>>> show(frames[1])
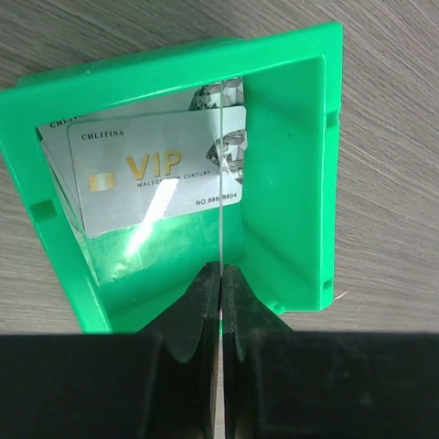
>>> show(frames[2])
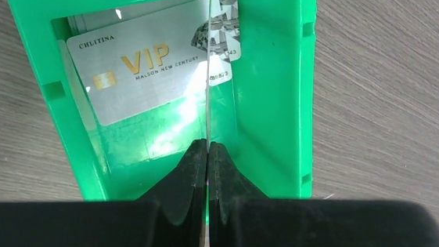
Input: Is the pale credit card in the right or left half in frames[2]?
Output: Left
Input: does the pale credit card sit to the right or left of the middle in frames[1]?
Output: Left
